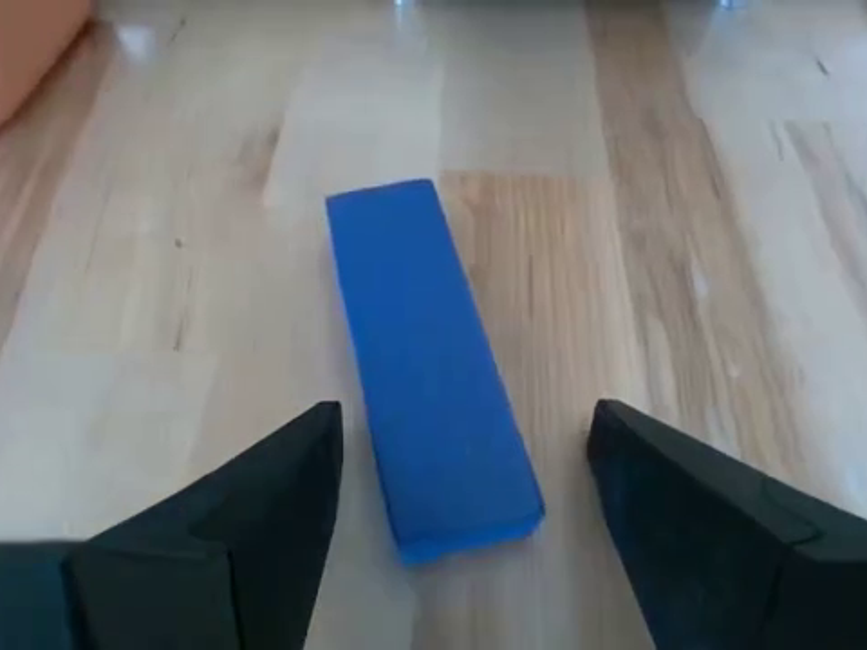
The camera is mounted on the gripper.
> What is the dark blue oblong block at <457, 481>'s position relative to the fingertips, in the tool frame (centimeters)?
Left 0.3 cm / down 0.2 cm / back 1.5 cm
